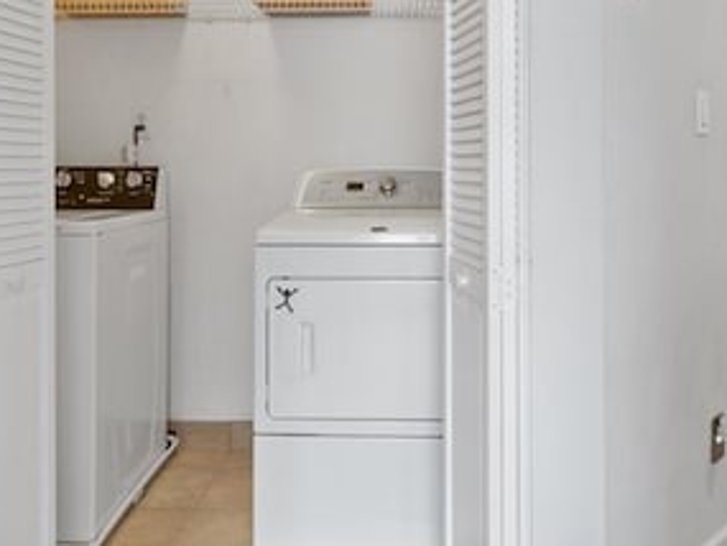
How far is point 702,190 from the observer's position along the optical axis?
7.67ft

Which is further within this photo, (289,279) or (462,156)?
(289,279)

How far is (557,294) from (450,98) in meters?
0.50

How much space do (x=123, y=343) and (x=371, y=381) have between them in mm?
870

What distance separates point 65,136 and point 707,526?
8.65 ft

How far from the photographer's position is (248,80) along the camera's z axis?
3442mm

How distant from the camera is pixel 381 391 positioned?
2491mm

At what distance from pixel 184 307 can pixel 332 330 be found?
1.23 metres

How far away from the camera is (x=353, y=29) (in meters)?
3.37

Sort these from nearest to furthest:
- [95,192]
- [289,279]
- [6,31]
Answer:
[6,31], [289,279], [95,192]

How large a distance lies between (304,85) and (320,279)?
122 centimetres

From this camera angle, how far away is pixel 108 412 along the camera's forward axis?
8.99 feet

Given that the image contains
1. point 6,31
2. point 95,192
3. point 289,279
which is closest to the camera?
point 6,31

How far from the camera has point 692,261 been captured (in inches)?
91.2

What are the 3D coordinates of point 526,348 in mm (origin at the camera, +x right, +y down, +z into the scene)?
(362, 162, 1994)

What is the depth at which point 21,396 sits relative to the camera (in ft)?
6.63

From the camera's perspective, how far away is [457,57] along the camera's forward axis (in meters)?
1.90

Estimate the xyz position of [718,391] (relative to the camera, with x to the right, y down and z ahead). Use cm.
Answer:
(98, 32, 248)

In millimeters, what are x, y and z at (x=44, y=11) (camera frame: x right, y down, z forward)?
(-726, -598, 2014)

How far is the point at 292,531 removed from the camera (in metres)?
2.56

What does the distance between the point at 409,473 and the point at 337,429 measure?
0.23 meters

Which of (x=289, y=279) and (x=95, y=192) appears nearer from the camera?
(x=289, y=279)

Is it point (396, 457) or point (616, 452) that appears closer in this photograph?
point (616, 452)
